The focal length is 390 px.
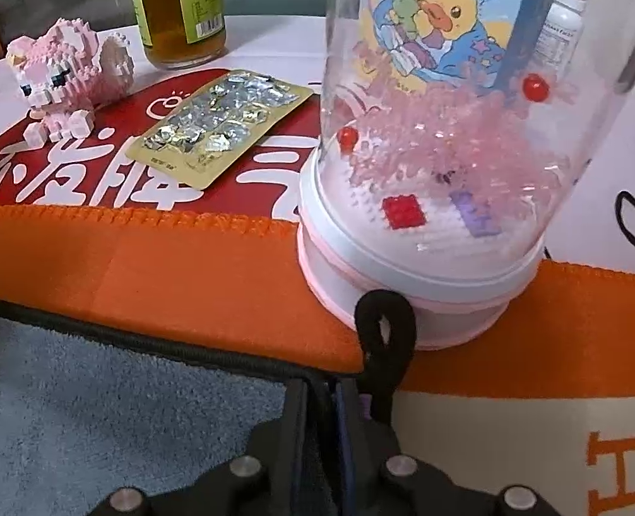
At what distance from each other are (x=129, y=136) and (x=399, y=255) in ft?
0.67

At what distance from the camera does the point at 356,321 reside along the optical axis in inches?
4.97

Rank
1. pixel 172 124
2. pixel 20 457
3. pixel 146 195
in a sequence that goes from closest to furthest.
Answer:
pixel 20 457 → pixel 146 195 → pixel 172 124

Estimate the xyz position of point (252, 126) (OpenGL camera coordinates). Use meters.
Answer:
(-0.040, 0.081, -0.225)

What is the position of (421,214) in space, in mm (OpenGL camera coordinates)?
(34, 14, -123)

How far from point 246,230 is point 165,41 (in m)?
0.20

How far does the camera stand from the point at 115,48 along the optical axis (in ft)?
0.72

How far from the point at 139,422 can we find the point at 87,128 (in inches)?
8.22

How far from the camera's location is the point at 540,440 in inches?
5.01

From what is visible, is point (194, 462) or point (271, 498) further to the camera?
point (194, 462)

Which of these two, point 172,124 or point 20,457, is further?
point 172,124

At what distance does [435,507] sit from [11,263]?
0.756 feet

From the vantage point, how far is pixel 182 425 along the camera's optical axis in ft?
0.40

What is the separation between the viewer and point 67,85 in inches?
8.00

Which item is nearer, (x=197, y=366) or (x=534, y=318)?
(x=197, y=366)

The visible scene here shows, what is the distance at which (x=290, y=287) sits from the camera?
167 millimetres

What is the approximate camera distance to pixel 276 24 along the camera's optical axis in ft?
1.11

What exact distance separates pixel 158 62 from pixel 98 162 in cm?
11.6

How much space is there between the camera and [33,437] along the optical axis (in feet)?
0.37

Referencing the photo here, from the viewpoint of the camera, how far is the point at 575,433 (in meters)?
0.13

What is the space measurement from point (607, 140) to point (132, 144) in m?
0.38

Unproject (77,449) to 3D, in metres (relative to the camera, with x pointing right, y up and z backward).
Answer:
(-0.092, -0.071, -0.113)

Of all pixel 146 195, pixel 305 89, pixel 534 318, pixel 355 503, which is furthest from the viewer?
pixel 305 89
